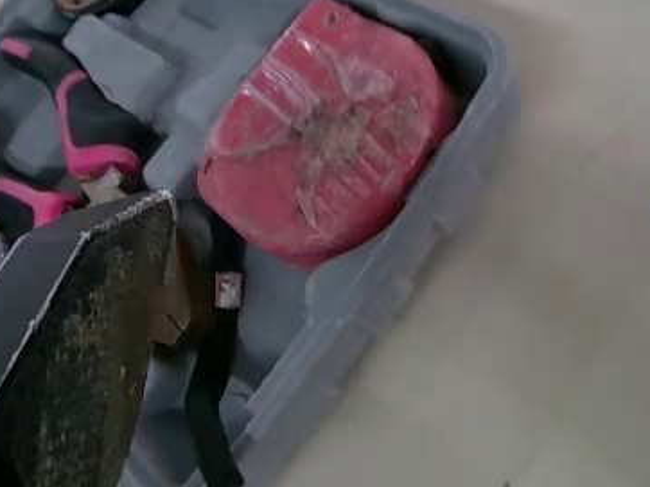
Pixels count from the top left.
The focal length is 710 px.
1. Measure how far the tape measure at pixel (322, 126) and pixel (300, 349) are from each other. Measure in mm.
48
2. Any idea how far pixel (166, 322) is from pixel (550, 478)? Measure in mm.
84
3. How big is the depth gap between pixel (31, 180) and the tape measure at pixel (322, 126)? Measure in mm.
61
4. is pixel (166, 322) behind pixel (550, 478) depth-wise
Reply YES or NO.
YES
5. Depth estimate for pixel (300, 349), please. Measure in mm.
140
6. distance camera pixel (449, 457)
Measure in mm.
132
